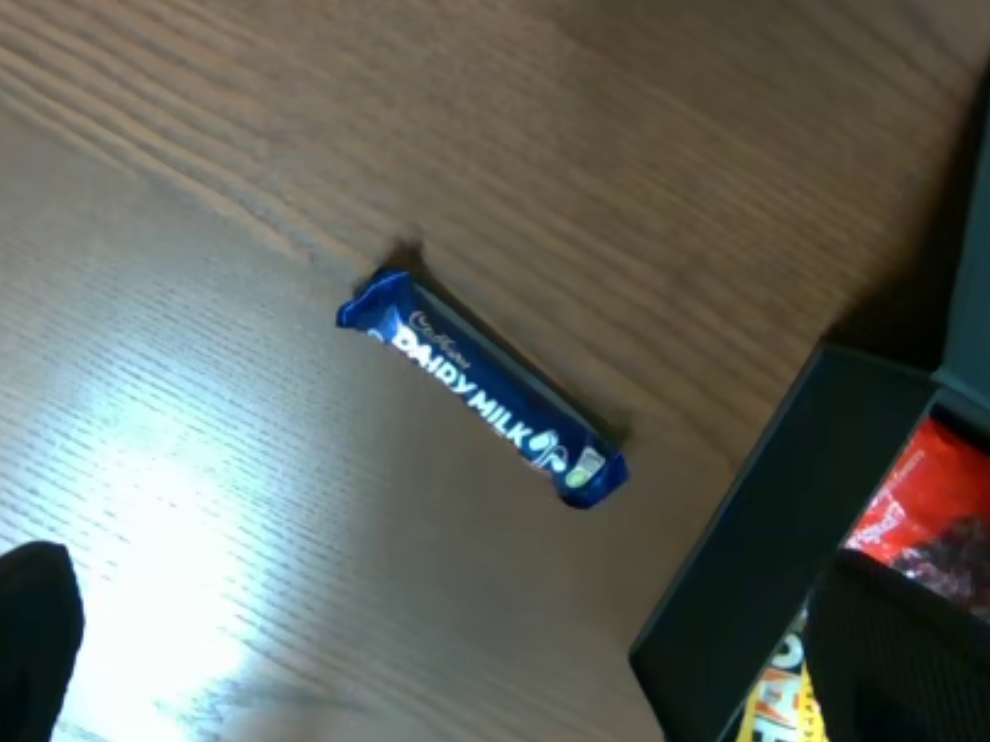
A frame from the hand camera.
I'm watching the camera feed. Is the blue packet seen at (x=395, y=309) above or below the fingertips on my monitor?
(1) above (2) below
(1) above
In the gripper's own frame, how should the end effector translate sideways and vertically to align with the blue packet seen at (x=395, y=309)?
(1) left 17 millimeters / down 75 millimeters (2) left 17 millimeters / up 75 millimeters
(1) left 17 millimeters / down 75 millimeters
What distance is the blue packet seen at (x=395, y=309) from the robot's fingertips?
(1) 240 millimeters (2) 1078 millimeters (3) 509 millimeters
(1) 240 millimeters
